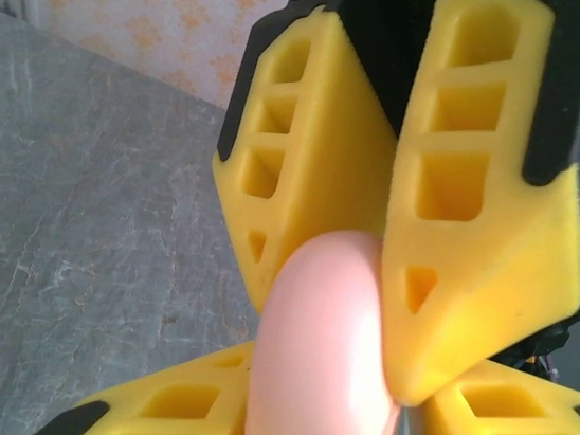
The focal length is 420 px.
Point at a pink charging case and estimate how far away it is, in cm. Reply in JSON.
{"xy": [319, 352], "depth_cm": 5.7}
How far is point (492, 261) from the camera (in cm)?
5.3
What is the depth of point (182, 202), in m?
0.469
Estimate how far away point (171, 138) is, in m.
0.542
